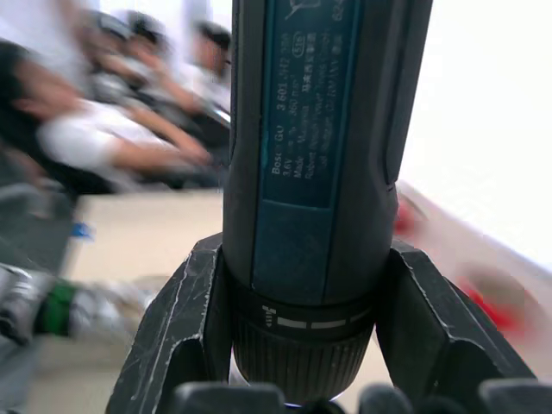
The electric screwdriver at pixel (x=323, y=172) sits 2.3 in from the camera.
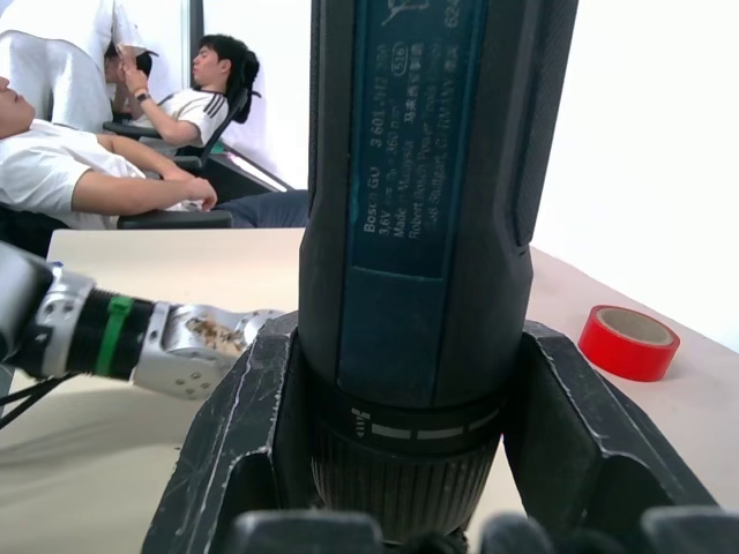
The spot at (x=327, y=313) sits 2.6 in from the camera.
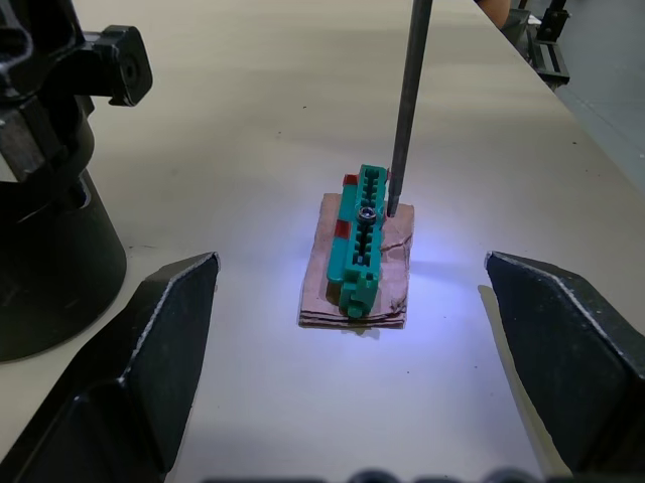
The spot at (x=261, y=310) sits 4.0 in from the camera.
